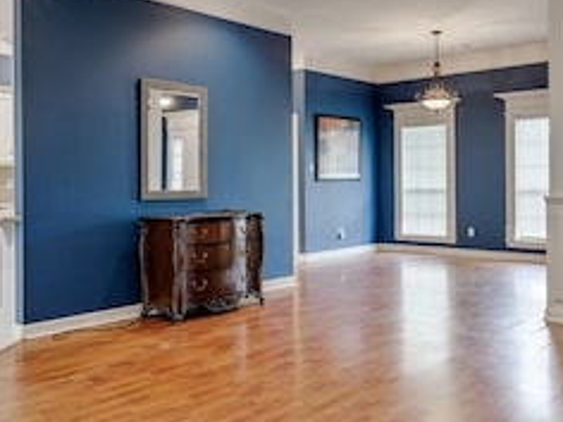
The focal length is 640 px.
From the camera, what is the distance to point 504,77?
8.95 meters

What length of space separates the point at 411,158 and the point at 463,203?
44.7 inches

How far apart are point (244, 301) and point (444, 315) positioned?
180 cm

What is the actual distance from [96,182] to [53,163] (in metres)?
0.40

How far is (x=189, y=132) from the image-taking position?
5815 mm

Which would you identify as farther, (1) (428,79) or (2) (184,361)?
(1) (428,79)

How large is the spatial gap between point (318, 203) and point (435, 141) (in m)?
2.08

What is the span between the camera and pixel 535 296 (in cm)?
626

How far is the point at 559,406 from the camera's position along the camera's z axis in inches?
129

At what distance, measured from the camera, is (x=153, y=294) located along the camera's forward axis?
5.29 metres

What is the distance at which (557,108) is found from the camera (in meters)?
5.06

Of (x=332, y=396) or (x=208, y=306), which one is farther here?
(x=208, y=306)

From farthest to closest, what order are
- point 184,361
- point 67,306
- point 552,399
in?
point 67,306 → point 184,361 → point 552,399

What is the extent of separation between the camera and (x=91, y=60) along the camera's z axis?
16.5 ft

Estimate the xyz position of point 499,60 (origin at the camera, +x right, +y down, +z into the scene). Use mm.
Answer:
(3078, -2136, 8962)

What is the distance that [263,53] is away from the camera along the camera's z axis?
21.4ft

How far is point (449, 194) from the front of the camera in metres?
9.57

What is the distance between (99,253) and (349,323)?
209 cm

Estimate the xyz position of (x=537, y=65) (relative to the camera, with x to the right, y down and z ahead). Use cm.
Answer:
(348, -199, 861)

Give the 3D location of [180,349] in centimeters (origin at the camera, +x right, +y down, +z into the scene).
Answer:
(-70, 94, 443)

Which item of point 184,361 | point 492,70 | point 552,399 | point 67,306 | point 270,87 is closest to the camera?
point 552,399

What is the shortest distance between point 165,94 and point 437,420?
366cm

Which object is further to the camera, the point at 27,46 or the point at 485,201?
the point at 485,201
